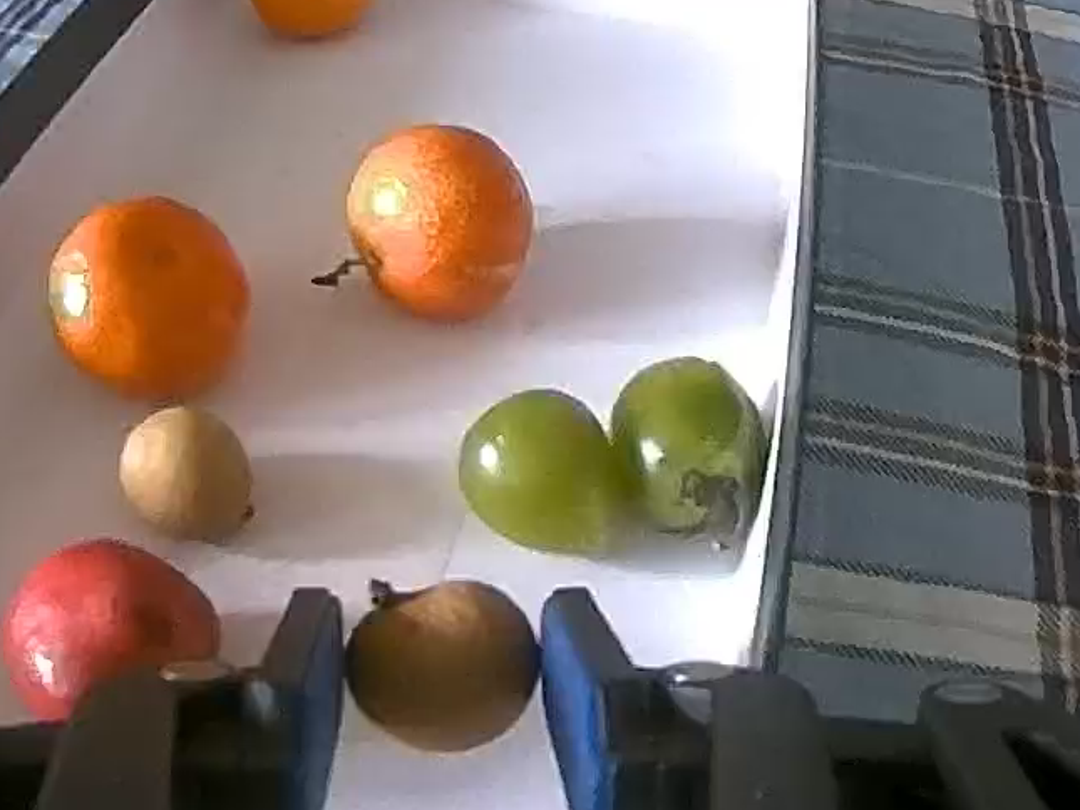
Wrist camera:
Query: For someone standing behind the camera and looking the same way, is the orange fruit at <146, 278> to their right or left?
Result: Left
Query: Laying a cloth over one half of the frame, right or left, which half leaves the orange fruit at <146, 278> uncovered?
Result: Right
